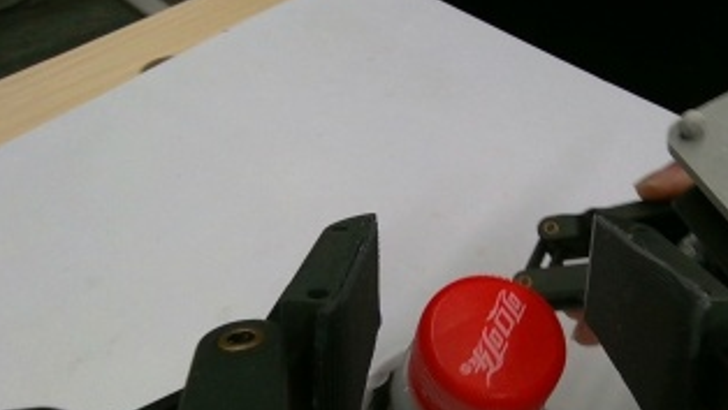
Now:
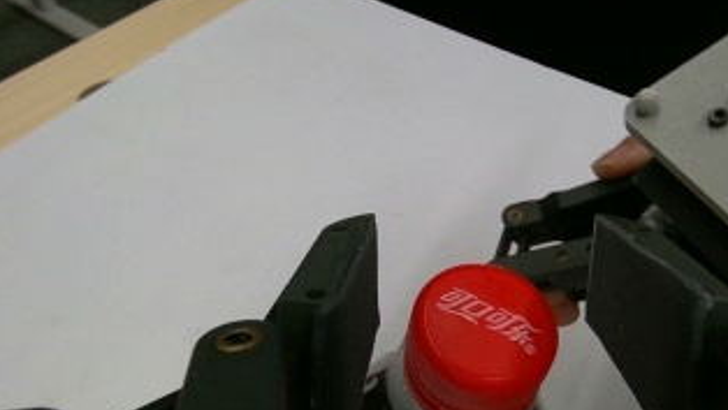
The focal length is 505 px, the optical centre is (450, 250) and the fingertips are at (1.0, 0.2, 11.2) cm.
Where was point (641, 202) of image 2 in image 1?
[679, 228]
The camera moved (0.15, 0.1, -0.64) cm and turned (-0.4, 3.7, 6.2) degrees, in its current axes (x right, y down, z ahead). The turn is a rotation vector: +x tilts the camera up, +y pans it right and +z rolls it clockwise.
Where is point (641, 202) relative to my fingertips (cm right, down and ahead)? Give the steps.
Match in image 1: (679, 228)
Lens distortion: too large to triangulate
Depth ~ 17.7 cm
Right of the camera = (x - centre x) * depth / focal length = (641 - 450) * 17.7 / 505 = 6.7 cm
Down from the camera = (y - centre y) * depth / focal length = (202 - 250) * 17.7 / 505 = -1.7 cm
From the fingertips = (right, down, depth) - fingertips = (6.7, -1.7, 17.7) - (1.0, 0.2, 11.2) = (5.7, -1.9, 6.5) cm
If I closed now, would that point be between the fingertips? no
